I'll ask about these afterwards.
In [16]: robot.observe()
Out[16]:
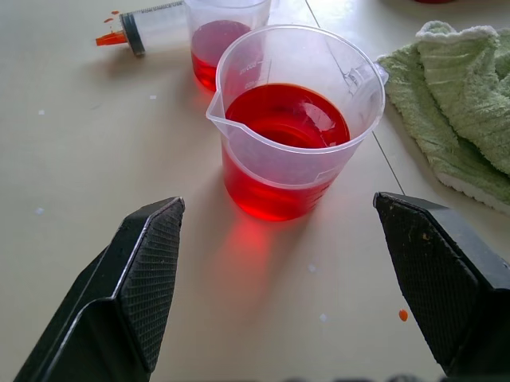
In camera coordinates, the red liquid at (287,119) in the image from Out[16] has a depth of 23 cm.
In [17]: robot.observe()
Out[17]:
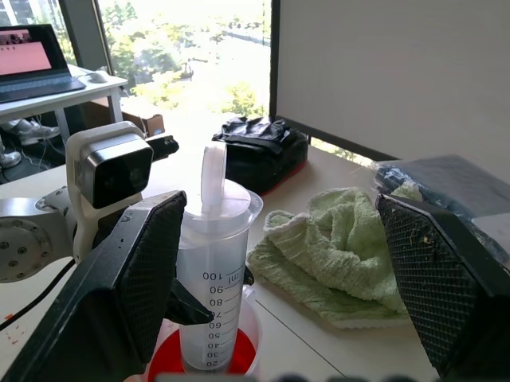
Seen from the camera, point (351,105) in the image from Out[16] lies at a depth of 21 cm.
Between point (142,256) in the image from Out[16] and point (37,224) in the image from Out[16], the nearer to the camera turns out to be point (142,256) in the image from Out[16].
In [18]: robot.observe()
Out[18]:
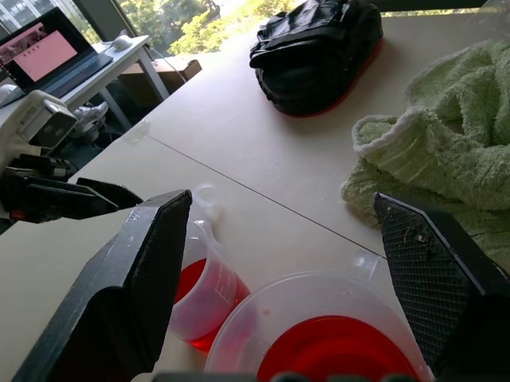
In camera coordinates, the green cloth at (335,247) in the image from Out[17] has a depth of 40 cm.
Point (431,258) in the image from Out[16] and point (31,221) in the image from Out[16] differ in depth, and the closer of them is point (431,258) in the image from Out[16].
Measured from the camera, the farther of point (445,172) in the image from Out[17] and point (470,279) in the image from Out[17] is point (445,172) in the image from Out[17].
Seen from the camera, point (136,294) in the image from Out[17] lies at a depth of 7 cm.
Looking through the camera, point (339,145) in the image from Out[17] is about 96 cm away.
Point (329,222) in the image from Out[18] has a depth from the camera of 31 cm.
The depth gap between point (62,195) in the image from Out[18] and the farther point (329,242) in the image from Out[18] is 5 cm.
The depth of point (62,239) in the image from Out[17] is 26 cm.
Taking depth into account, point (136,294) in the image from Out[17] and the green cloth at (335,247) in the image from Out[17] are 36 cm apart.
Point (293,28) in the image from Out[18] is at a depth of 46 cm.
